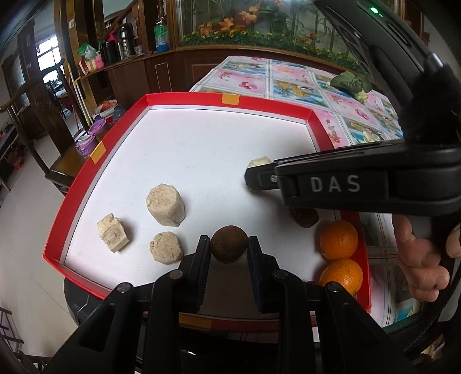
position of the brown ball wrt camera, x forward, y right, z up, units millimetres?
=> (111, 1, -34)
